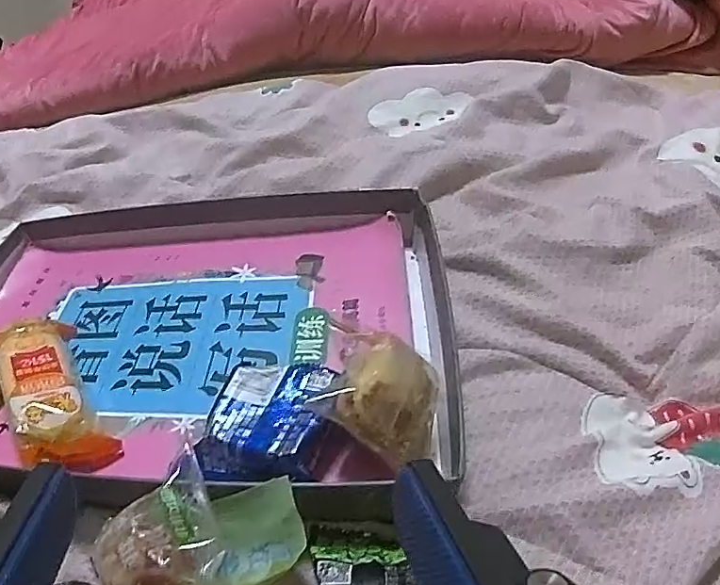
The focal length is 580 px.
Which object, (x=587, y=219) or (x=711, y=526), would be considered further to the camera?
(x=587, y=219)

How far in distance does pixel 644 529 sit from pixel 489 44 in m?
0.677

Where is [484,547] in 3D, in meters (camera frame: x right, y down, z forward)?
(0.022, 0.041, 0.088)

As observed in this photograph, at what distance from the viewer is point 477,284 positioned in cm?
33.1

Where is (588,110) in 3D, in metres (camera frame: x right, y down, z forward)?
(0.228, -0.174, 0.513)

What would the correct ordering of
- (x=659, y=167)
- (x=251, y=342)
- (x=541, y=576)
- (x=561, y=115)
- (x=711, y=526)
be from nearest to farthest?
1. (x=541, y=576)
2. (x=711, y=526)
3. (x=251, y=342)
4. (x=659, y=167)
5. (x=561, y=115)

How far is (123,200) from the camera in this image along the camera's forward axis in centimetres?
44.3

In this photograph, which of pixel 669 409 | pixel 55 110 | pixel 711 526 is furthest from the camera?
pixel 55 110

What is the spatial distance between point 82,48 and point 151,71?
0.548ft

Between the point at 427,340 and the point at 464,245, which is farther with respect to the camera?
the point at 464,245

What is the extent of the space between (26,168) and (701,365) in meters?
0.570

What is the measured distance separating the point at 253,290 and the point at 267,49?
501 millimetres

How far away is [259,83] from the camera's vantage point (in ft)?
2.366

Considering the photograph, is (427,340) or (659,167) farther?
(659,167)

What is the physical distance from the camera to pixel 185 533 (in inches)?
6.87

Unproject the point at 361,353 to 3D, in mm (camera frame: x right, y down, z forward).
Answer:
(1, 25, 241)

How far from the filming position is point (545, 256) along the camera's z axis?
0.330m

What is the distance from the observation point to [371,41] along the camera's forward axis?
73.0 centimetres

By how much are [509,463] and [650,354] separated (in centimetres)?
11.4

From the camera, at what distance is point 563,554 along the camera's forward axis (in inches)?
7.70

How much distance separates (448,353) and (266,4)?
2.102ft

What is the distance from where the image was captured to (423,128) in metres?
0.511

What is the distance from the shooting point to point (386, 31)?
72.2 centimetres
